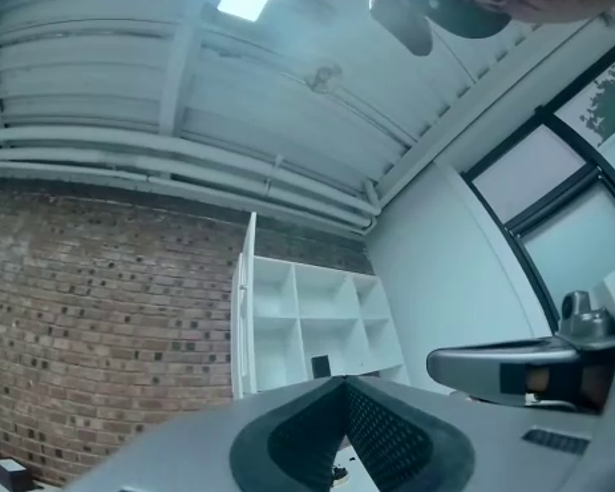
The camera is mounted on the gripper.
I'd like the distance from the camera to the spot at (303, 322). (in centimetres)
101.7
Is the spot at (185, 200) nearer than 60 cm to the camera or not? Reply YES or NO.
NO
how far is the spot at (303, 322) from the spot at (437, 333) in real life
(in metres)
0.964
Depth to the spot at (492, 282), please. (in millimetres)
903
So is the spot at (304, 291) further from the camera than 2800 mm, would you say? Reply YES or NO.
NO
